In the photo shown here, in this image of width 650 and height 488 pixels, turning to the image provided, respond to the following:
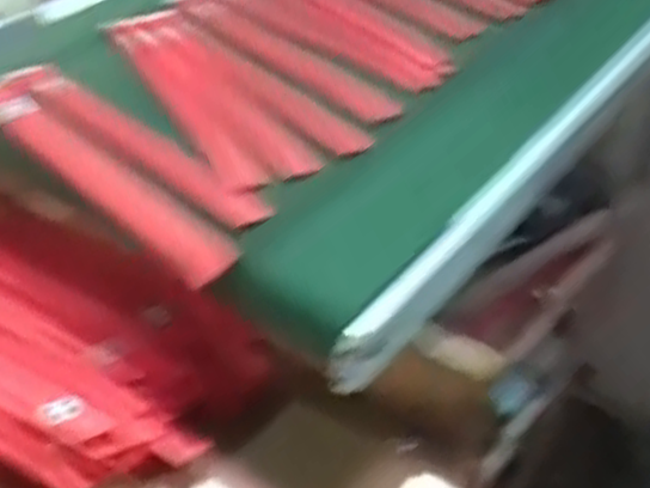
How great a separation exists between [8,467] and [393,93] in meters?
0.386

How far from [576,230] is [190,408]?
1.484 ft

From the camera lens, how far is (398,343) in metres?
0.586

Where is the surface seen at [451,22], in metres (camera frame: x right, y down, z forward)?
(0.110, -0.194, 0.831)

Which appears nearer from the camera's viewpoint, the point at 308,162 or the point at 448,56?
the point at 308,162

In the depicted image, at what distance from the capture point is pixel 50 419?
0.590m

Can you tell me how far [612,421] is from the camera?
1.168 meters

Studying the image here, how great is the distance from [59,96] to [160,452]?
10.21 inches

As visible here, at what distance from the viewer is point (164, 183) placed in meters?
0.626

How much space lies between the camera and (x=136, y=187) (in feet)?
2.054

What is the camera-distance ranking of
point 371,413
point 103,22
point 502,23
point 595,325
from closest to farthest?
point 371,413 → point 103,22 → point 502,23 → point 595,325

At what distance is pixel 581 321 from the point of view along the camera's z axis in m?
1.124

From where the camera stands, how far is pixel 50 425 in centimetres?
58.9

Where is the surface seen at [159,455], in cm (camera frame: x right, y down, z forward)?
(-10.2, 13.0, 59.2)

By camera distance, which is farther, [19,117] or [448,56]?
[448,56]

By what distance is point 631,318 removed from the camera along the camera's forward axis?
3.619 ft

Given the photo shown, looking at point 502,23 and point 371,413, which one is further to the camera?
point 502,23

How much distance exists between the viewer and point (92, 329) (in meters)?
0.644

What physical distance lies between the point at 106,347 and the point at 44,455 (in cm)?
9.2

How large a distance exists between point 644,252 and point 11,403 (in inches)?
27.91

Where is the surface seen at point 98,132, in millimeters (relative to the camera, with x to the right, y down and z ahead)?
(-154, -76, 650)

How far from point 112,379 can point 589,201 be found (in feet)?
1.697

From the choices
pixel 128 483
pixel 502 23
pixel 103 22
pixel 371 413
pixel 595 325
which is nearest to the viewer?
pixel 128 483
